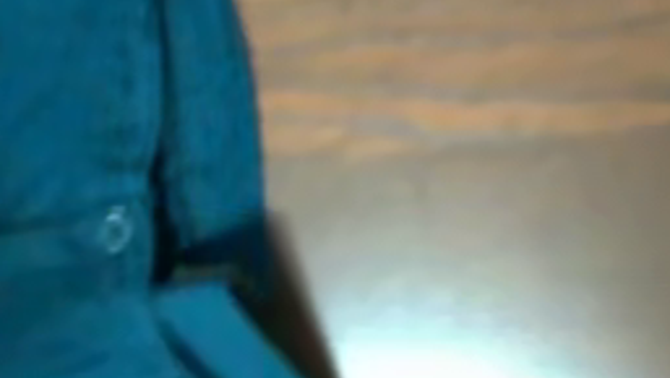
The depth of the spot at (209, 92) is 17 inches.
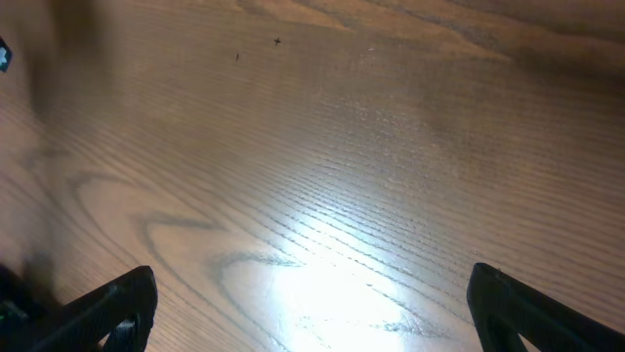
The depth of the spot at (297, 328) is 10 inches.
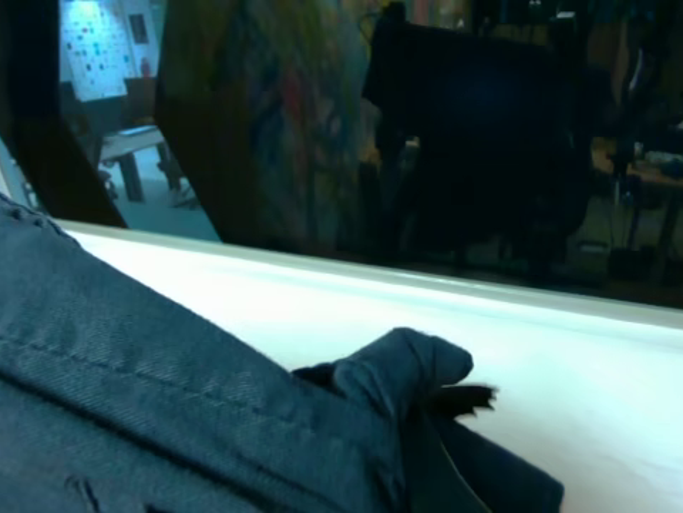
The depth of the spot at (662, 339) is 21 inches.
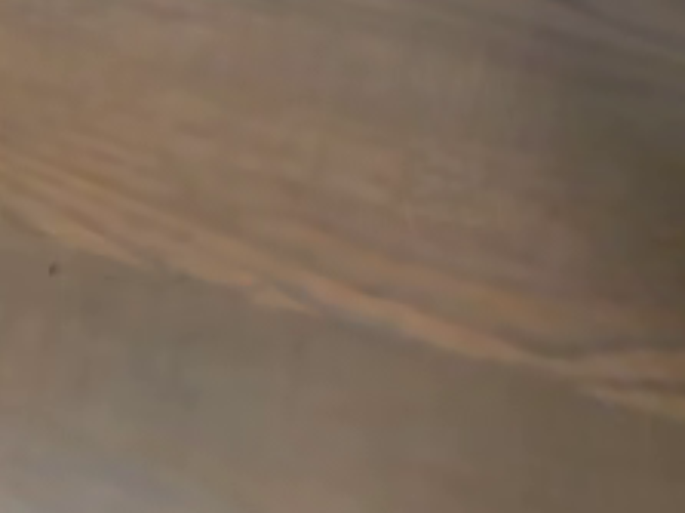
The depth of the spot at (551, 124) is 25 inches.
